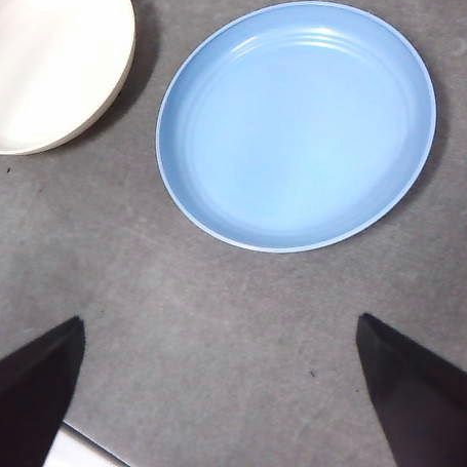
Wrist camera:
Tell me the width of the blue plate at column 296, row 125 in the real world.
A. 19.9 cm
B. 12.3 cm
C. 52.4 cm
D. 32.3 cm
A
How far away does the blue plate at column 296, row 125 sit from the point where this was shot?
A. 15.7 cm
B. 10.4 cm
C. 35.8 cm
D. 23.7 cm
C
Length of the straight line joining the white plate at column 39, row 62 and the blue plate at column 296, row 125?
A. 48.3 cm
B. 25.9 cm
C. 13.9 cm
B
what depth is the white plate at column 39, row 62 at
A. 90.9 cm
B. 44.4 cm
B
